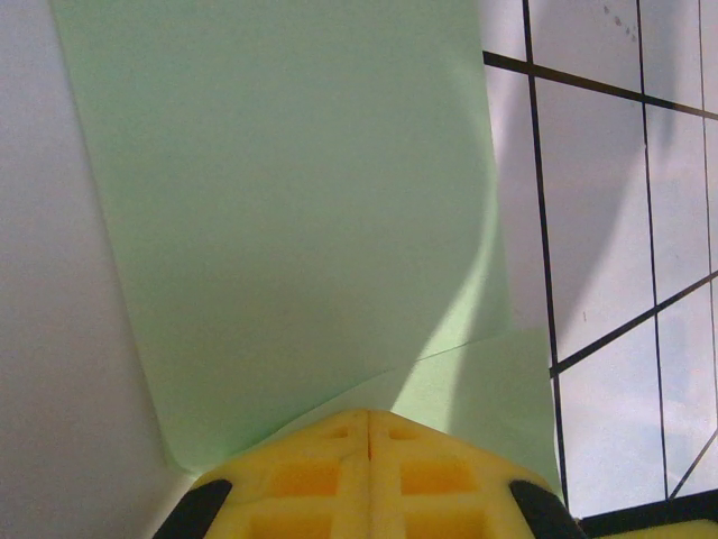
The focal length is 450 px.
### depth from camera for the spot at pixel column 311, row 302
8.9 centimetres.

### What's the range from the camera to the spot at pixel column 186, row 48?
7.4 centimetres.

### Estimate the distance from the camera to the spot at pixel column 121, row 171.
6.8 centimetres.

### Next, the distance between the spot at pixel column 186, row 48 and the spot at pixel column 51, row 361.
5.3 centimetres.

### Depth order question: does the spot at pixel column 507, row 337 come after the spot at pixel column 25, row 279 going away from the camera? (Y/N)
Y.

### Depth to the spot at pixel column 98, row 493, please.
6.6 centimetres.

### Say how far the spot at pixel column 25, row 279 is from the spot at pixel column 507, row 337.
11.6 centimetres.

